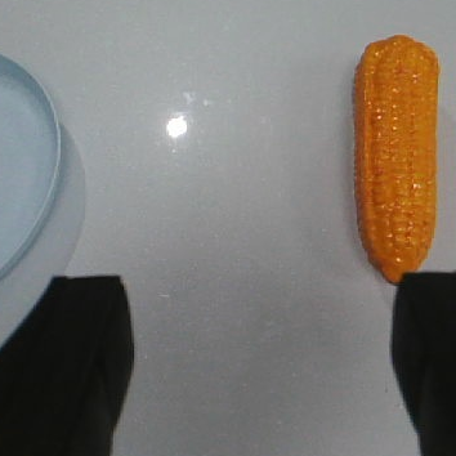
Which side border of the image, right or left, has more space between it and the corn?
left
If a crop mistakenly cut the corn out of the photo, which half was removed, left or right?
right
